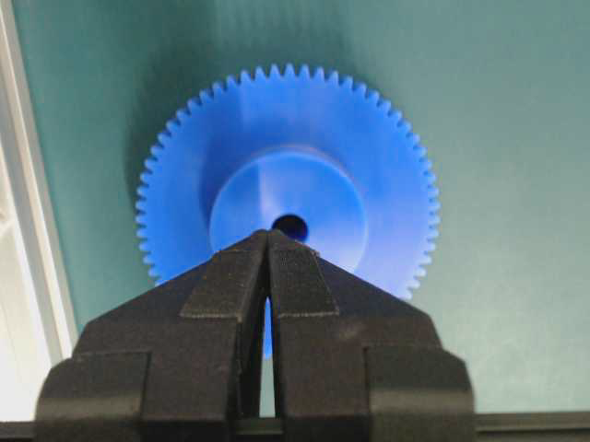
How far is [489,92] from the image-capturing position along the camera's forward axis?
0.666 ft

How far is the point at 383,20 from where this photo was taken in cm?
19.6

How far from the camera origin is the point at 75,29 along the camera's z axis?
0.636ft

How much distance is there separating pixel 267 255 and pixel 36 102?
0.369 ft

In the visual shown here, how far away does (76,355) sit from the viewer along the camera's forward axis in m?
0.089

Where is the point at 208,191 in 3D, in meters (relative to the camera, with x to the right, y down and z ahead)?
(-0.025, -0.009, 0.194)

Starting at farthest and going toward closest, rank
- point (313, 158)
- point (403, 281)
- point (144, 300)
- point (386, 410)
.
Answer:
1. point (403, 281)
2. point (313, 158)
3. point (144, 300)
4. point (386, 410)

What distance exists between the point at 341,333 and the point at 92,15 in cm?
15.1

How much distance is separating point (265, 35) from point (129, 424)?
14.9 cm

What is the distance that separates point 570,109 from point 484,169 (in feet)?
0.118

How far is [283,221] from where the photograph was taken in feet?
0.643

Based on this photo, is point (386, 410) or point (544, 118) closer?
point (386, 410)

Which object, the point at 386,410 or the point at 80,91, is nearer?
the point at 386,410

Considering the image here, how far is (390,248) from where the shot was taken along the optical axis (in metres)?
0.201

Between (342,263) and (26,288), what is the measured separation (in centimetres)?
10.3

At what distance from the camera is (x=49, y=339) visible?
0.647ft

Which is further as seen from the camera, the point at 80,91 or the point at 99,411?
the point at 80,91

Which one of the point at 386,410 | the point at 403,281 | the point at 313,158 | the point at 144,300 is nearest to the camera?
the point at 386,410

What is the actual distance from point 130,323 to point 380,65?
0.137m

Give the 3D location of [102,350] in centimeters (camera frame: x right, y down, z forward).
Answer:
(-2.8, 2.0, 8.9)

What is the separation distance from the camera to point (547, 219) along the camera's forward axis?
0.217m

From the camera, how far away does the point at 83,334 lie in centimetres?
9.3

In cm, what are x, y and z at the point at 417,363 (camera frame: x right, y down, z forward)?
(1.9, 2.1, 8.3)
